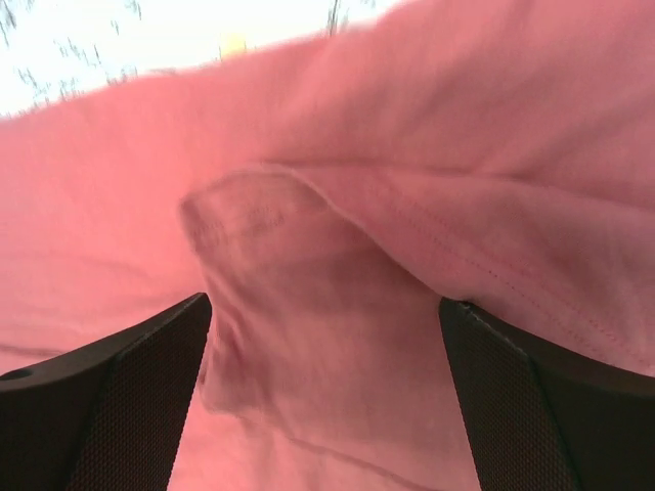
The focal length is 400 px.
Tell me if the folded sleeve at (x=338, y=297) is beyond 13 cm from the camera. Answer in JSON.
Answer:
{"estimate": true}
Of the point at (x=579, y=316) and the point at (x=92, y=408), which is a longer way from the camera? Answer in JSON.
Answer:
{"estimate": "point at (x=579, y=316)"}
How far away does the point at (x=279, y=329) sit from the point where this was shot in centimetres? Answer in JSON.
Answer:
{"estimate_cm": 18.4}
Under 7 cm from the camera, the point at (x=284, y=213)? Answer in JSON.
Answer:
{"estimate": false}
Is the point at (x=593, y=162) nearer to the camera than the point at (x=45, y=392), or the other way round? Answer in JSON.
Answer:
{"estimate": "point at (x=45, y=392)"}
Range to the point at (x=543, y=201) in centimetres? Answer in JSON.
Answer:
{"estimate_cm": 13.6}
